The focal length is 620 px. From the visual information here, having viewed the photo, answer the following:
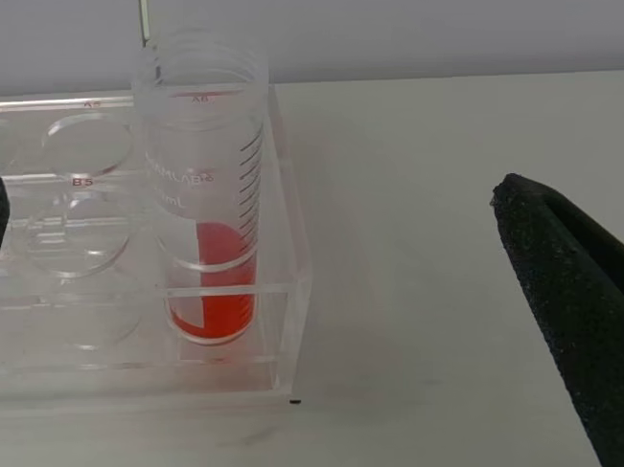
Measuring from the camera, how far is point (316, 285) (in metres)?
0.270

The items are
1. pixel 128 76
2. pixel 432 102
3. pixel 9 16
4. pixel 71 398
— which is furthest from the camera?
pixel 432 102

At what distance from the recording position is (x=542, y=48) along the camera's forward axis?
1.250 ft

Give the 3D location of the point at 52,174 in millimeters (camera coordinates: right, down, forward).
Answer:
(-118, -27, 265)

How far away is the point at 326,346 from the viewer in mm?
252

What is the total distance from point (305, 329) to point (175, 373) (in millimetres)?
55

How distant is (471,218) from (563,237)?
0.683 ft

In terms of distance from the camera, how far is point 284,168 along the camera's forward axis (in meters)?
0.310

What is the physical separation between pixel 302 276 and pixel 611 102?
0.736 ft

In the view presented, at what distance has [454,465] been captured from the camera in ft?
0.747

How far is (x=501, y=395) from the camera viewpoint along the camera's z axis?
24.8cm

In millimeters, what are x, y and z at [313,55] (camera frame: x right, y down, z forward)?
(0, -100, 348)

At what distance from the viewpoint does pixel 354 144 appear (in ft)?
1.095

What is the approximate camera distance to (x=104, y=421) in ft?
0.714

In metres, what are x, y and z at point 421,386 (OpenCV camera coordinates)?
(0.040, 0.057, 0.246)

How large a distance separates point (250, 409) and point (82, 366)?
6.6 cm

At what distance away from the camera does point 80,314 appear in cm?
23.3

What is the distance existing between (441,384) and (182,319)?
0.350 feet

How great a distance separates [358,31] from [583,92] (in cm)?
14.0

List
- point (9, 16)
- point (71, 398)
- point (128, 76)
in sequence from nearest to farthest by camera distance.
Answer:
point (71, 398) < point (9, 16) < point (128, 76)

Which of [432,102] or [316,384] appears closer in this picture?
[316,384]

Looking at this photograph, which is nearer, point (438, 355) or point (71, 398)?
point (71, 398)
